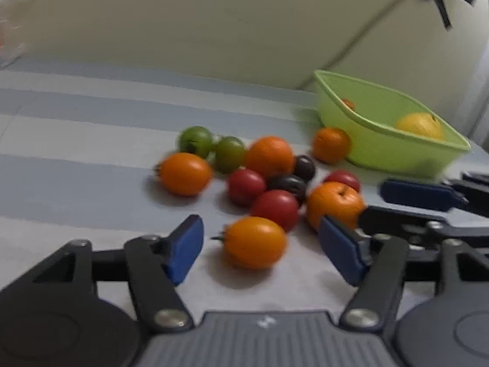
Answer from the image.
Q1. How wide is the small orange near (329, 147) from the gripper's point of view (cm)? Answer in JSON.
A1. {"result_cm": 3.7}

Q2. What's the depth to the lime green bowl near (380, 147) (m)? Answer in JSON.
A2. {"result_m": 0.303}

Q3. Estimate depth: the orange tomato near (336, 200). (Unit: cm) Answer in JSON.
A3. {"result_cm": 20.9}

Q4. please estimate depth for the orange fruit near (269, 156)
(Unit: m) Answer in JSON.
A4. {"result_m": 0.234}

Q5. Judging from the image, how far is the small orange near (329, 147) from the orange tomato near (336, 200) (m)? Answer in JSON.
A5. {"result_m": 0.097}

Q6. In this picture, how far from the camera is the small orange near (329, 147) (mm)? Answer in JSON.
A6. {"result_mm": 299}

